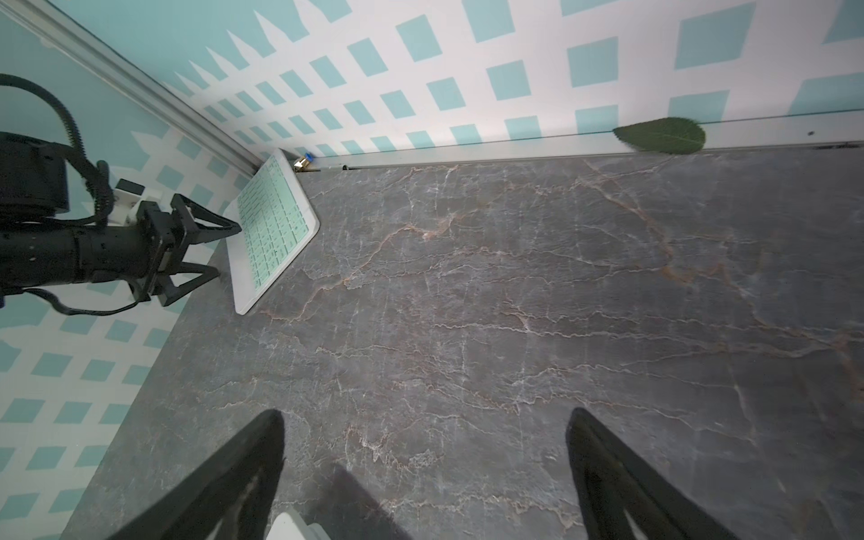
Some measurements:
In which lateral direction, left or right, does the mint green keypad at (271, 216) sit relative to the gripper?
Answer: left
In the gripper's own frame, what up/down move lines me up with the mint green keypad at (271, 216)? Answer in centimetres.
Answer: down by 5.3
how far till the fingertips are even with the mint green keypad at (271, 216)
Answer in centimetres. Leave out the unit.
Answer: 35.6
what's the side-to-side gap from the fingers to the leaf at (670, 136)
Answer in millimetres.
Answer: right by 176
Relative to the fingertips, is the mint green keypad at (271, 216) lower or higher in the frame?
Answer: higher
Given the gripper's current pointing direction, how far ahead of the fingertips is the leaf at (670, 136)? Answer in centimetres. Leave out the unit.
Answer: 17.2
